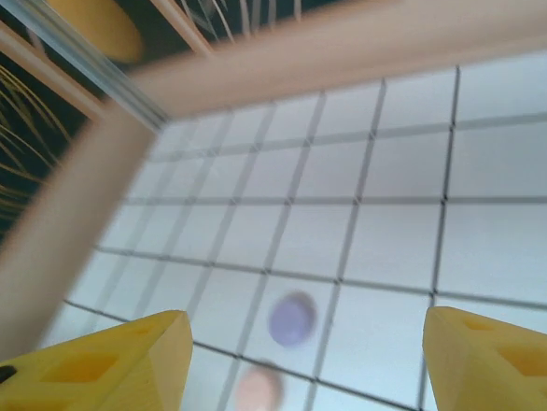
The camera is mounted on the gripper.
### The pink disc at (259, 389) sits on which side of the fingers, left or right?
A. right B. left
B. left

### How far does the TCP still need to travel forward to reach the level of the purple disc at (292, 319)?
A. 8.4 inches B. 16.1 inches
A. 8.4 inches

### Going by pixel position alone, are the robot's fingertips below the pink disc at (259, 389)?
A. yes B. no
B. no

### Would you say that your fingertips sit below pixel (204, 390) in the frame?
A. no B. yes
A. no

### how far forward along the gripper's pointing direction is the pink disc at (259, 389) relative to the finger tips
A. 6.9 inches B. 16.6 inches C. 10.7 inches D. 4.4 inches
A. 6.9 inches

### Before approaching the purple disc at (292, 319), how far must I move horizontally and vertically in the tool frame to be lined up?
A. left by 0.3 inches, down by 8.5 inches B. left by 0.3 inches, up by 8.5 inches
A. left by 0.3 inches, down by 8.5 inches

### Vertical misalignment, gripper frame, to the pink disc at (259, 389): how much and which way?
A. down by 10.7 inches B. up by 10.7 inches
A. down by 10.7 inches

